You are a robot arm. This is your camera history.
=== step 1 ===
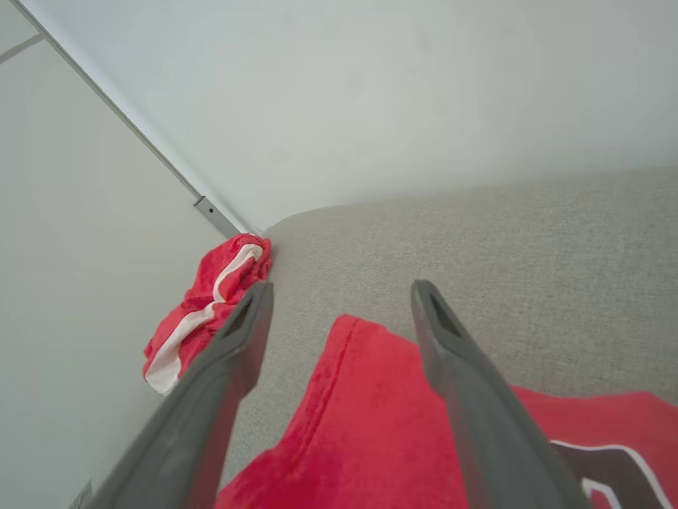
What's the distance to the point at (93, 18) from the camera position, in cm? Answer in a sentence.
In camera coordinates, the point at (93, 18) has a depth of 70.3 cm.

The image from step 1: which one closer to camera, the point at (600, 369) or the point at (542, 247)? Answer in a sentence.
Of the point at (600, 369) and the point at (542, 247), the shallower in depth is the point at (600, 369).

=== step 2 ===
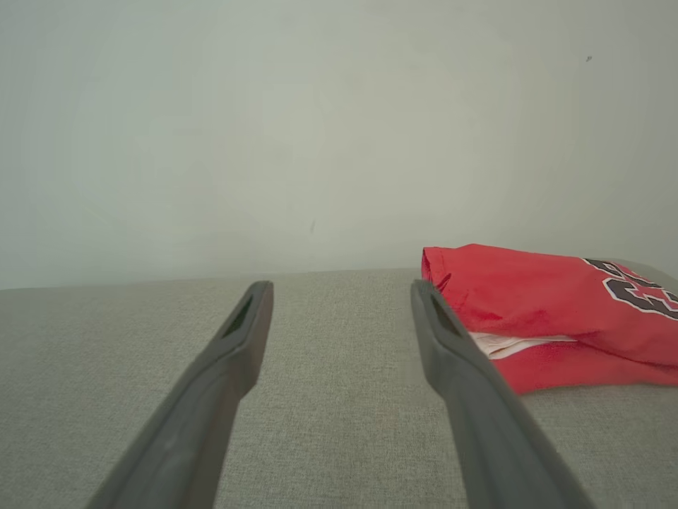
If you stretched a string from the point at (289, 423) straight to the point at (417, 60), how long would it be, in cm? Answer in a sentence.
The real-world distance between the point at (289, 423) and the point at (417, 60) is approximately 41.3 cm.

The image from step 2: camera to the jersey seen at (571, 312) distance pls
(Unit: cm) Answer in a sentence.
The picture puts the jersey seen at (571, 312) at a depth of 23.5 cm.

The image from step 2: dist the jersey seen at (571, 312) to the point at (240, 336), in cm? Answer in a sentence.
From the jersey seen at (571, 312) to the point at (240, 336) it is 24.2 cm.

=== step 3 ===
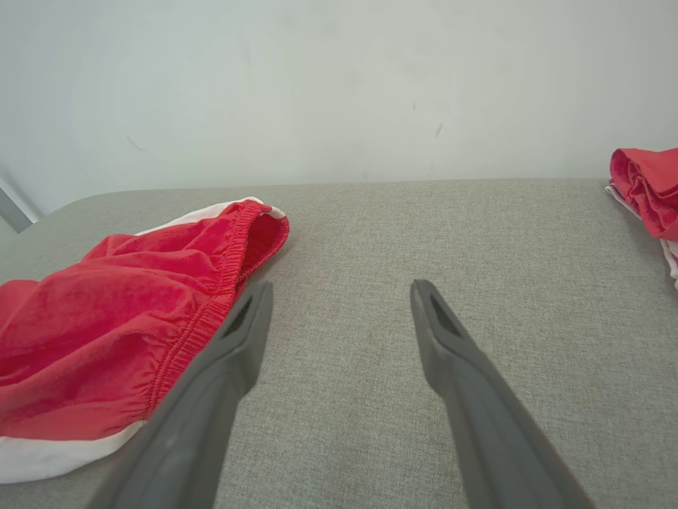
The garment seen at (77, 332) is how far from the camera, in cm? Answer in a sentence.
From the look of it, the garment seen at (77, 332) is 21.6 cm from the camera.

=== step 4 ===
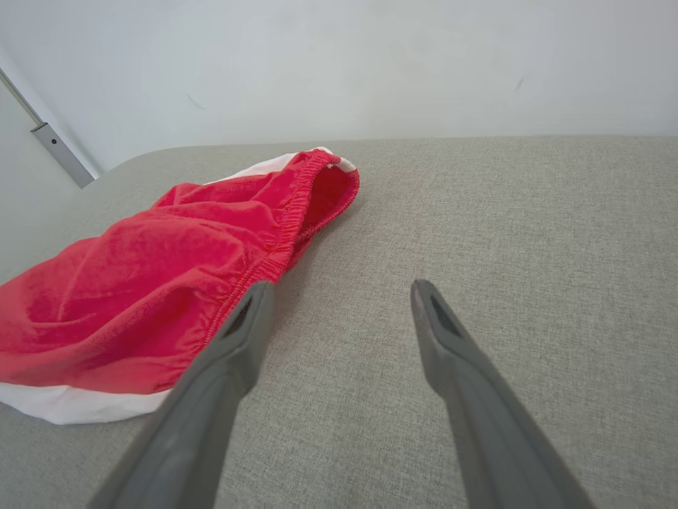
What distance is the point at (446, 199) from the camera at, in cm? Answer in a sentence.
The depth of the point at (446, 199) is 25.9 cm.

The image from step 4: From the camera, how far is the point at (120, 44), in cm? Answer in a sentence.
The point at (120, 44) lies at roughly 61.4 cm from the camera.

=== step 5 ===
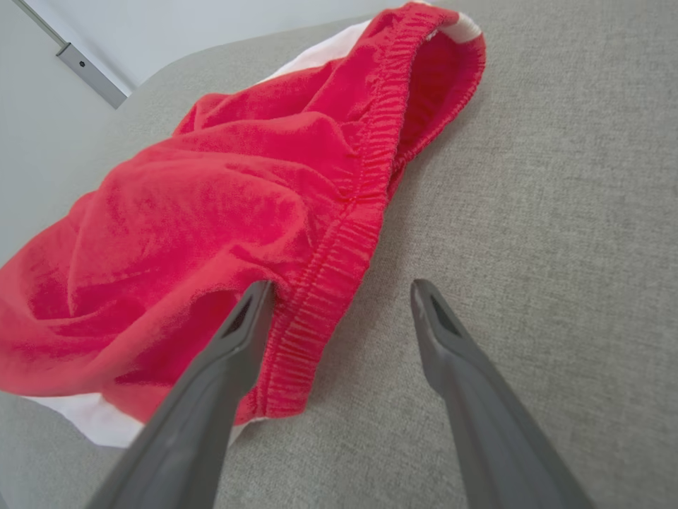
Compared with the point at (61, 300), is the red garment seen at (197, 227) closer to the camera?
yes

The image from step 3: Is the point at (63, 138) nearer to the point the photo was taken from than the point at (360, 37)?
no

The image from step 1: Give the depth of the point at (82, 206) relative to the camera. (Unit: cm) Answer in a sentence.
The point at (82, 206) sits 81.6 cm from the camera.

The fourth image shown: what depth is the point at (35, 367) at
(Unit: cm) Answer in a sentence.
Relative to the camera, the point at (35, 367) sits at a depth of 19.9 cm.

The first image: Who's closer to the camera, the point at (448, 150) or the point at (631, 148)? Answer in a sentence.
Comparing how far the point at (448, 150) and the point at (631, 148) are from the camera, the nearer is the point at (631, 148).

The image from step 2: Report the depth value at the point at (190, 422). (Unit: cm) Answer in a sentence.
The distance from the camera to the point at (190, 422) is 6.4 cm.

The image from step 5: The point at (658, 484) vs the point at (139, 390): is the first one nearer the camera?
yes

